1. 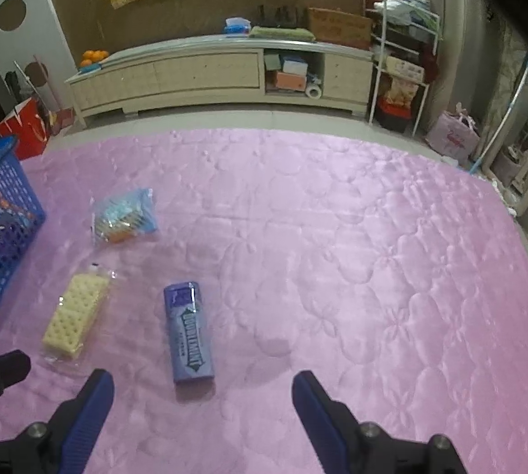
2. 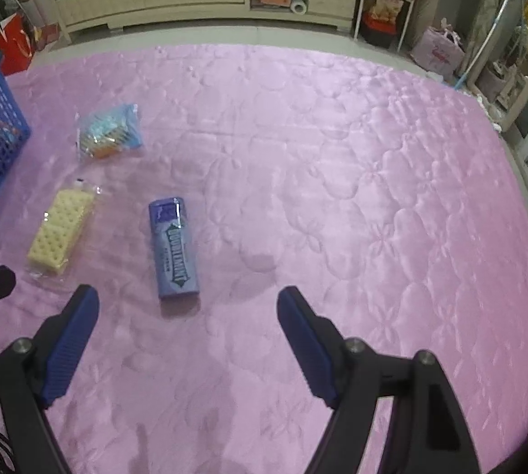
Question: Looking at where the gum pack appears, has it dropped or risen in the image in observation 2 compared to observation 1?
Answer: Risen

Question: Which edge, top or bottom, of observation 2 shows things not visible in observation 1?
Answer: Bottom

